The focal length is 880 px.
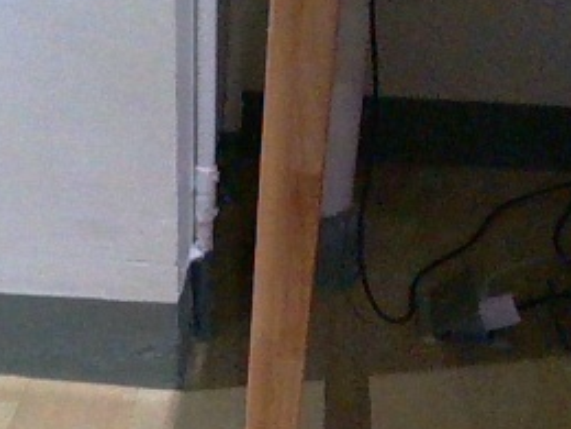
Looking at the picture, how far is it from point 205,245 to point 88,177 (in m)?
0.165

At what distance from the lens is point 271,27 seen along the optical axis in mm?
487

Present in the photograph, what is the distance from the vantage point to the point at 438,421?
93.2 cm

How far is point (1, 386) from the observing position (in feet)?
3.091

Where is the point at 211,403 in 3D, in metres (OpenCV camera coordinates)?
(-0.080, 0.206, 0.939)

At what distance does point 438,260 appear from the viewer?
125.0cm

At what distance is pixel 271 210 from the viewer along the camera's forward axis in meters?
0.538

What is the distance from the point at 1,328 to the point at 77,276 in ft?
0.381

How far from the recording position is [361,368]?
3.296ft

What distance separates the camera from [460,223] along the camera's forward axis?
4.469ft

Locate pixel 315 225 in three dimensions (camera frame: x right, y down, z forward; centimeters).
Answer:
(1.7, 0.7, 53.9)

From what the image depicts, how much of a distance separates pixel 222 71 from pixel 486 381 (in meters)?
0.496

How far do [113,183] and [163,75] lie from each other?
0.401 feet

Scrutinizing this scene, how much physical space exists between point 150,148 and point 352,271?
1.383ft

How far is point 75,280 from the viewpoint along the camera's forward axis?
35.97 inches

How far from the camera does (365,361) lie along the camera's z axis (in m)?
1.019

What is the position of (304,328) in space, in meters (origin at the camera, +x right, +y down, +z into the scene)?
(0.012, 0.074, 0.566)

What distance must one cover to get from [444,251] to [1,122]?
68.3cm
